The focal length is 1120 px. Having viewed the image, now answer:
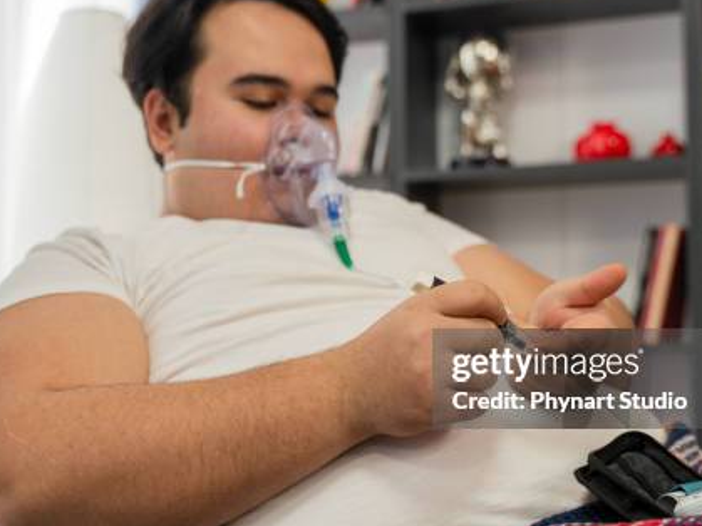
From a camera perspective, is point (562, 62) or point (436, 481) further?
point (562, 62)

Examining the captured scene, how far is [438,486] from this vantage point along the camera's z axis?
3.25 feet

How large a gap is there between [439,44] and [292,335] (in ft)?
6.42

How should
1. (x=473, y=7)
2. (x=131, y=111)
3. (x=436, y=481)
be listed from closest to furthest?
(x=436, y=481) → (x=131, y=111) → (x=473, y=7)

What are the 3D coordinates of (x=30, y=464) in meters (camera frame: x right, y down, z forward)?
(-0.26, 0.17, 0.92)

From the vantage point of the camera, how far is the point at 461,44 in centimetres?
285

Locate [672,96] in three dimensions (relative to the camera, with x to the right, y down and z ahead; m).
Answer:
(0.78, -0.40, 2.74)

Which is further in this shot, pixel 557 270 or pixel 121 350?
pixel 557 270

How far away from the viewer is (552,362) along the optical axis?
38.7 inches

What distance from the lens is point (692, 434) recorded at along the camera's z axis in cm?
131

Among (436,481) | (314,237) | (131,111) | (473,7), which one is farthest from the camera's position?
(473,7)

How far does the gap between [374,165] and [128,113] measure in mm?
853

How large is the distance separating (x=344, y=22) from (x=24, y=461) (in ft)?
6.78

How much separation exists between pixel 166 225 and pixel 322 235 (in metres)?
0.20

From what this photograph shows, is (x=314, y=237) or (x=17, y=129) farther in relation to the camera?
(x=17, y=129)

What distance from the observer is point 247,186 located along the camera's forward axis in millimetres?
1492

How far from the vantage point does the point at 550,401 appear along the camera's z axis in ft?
3.35

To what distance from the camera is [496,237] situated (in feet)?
9.46

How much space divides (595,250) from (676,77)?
461 millimetres

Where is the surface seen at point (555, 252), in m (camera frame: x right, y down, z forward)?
(0.51, -0.03, 2.82)

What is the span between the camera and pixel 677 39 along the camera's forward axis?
108 inches

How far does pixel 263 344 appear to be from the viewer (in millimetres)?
1129

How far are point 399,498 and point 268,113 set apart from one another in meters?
0.69
